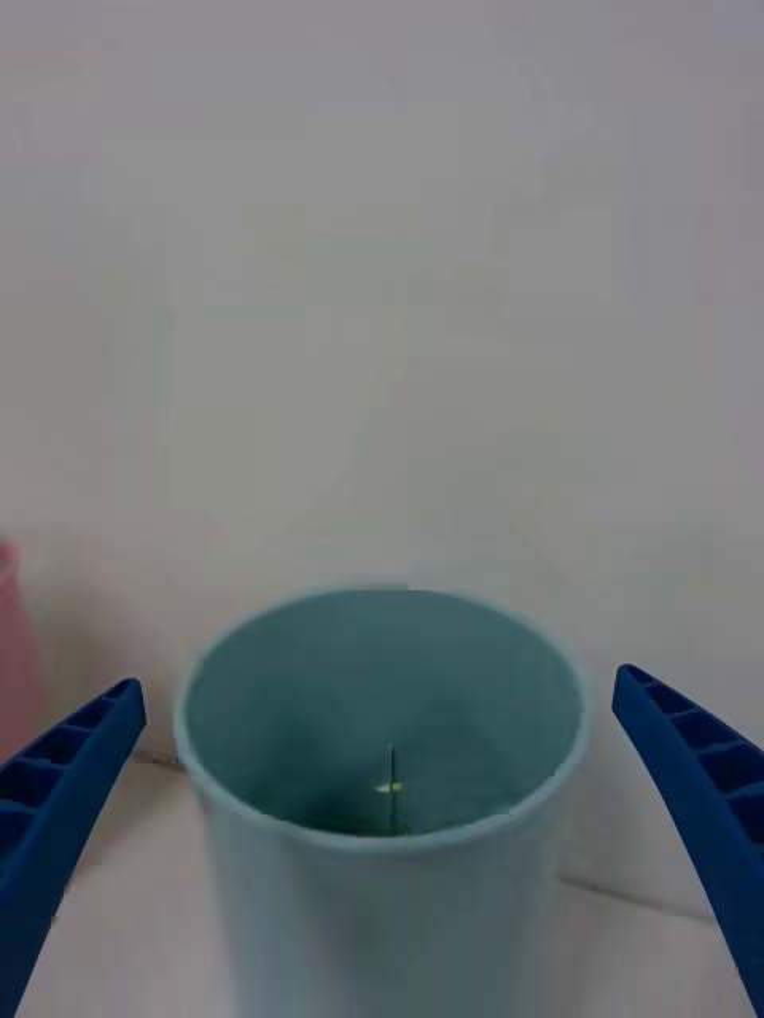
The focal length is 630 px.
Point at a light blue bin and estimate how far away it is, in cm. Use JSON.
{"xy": [384, 891], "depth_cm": 19.2}
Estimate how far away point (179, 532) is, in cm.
42.8
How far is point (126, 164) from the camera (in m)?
0.346
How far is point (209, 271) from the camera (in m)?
0.352
